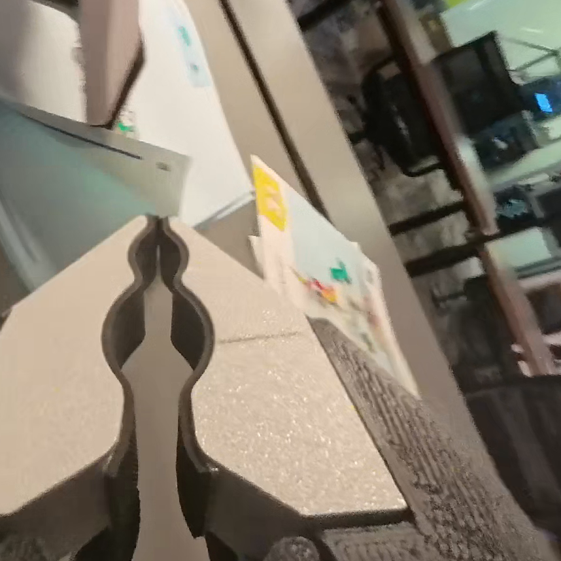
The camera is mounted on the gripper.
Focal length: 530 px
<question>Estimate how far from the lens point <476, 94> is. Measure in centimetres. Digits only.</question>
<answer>298</answer>
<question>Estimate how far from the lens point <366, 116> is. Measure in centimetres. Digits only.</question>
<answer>288</answer>
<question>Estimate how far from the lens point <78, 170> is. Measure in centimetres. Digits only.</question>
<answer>17</answer>
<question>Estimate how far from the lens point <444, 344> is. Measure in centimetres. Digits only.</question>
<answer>422</answer>
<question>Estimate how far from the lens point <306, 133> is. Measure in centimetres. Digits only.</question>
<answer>42</answer>
